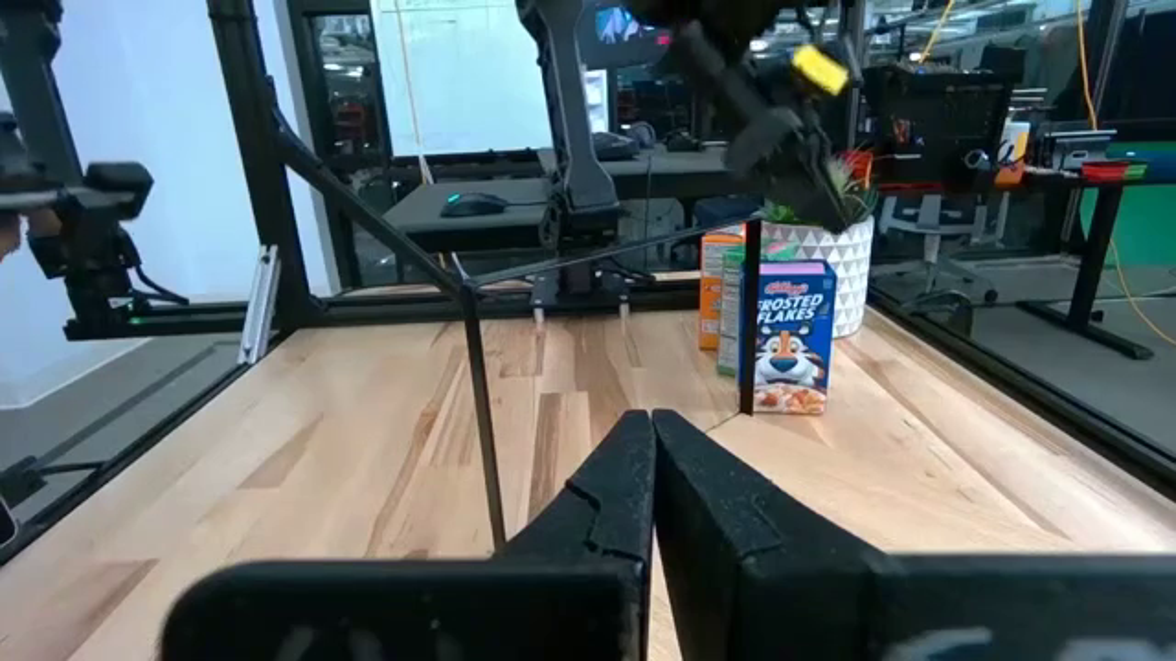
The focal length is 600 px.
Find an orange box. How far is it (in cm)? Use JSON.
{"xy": [721, 239], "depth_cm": 60.5}
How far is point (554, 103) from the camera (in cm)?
69.6
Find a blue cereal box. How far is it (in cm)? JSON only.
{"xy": [798, 283], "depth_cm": 46.9}
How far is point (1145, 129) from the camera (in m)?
3.552
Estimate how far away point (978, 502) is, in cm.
38.4
